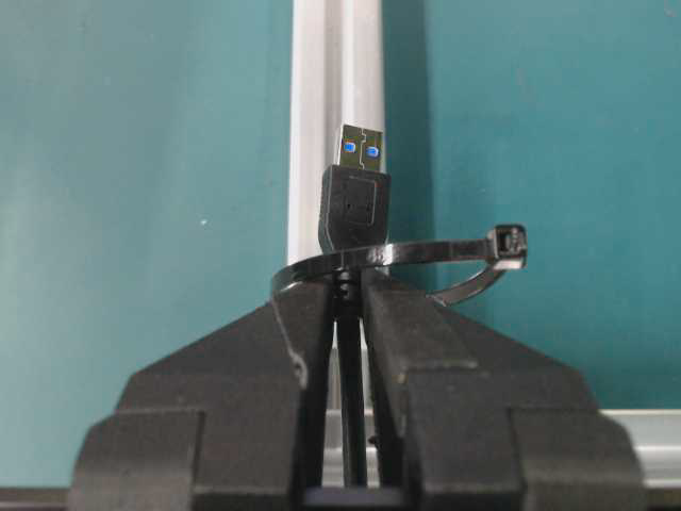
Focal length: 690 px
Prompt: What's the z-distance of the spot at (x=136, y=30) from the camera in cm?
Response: About 25.6 centimeters from the camera.

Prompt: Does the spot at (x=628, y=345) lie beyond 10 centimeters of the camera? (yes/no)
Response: yes

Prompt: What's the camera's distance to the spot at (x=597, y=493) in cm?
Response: 6.5 centimeters from the camera.

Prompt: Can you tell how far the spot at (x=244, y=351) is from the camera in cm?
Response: It's 9.1 centimeters away.

